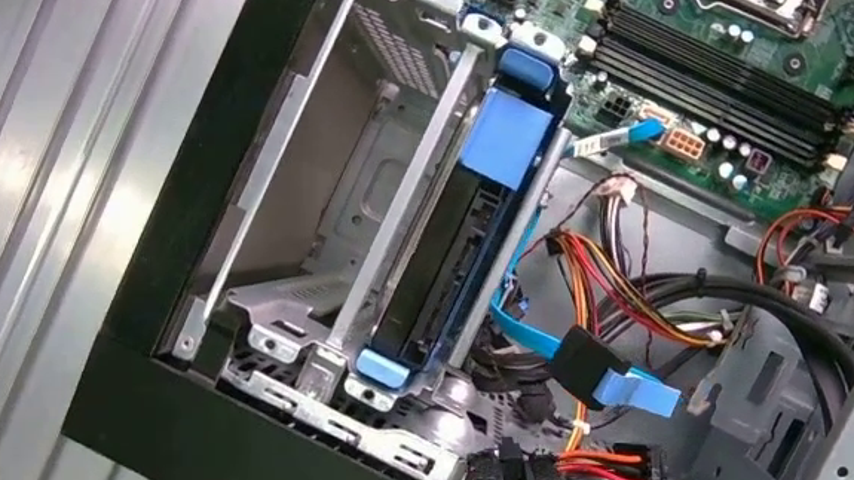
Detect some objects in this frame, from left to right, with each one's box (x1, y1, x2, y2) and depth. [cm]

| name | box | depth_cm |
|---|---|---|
| silver metal bracket | [171, 296, 206, 361] | 18.4 |
| silver metal bracket | [226, 272, 351, 364] | 21.3 |
| silver metal bracket | [296, 343, 348, 403] | 19.6 |
| silver metal bracket | [328, 46, 481, 351] | 19.5 |
| silver metal bracket | [343, 372, 401, 413] | 19.1 |
| silver metal bracket | [431, 370, 480, 415] | 25.9 |
| multicolored wire bundle | [544, 174, 723, 453] | 28.4 |
| black RAM slot | [593, 6, 842, 168] | 32.1 |
| silver metal bracket | [688, 309, 817, 446] | 28.3 |

